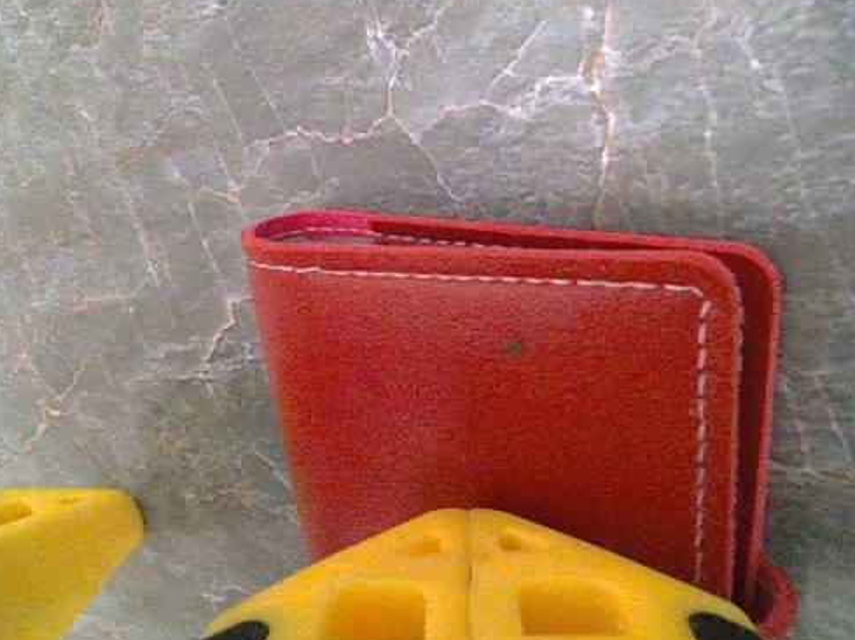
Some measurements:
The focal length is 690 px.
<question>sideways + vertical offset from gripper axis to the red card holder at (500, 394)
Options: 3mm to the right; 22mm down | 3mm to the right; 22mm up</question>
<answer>3mm to the right; 22mm up</answer>
